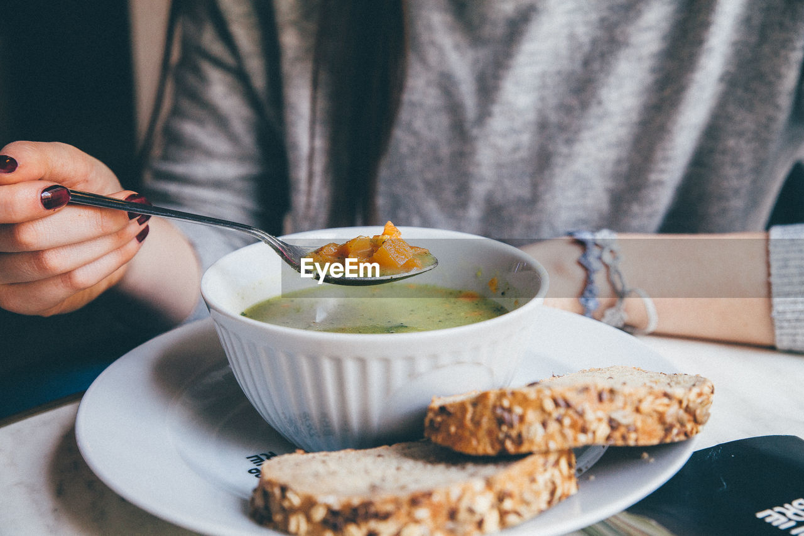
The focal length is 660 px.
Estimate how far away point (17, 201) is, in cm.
25.2
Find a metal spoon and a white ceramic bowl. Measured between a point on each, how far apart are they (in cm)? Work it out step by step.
Metal spoon: at (272, 241), depth ≈ 30.7 cm
White ceramic bowl: at (370, 364), depth ≈ 22.3 cm
Offset across the image ≈ 6.6 cm
Depth offset = 30.7 − 22.3 = 8.4 cm
Straight-line distance = √(offset across the image² + depth offset²) = √(6.6² + 8.4²) = 10.7 cm
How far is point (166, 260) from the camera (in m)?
0.418
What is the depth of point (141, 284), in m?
0.401
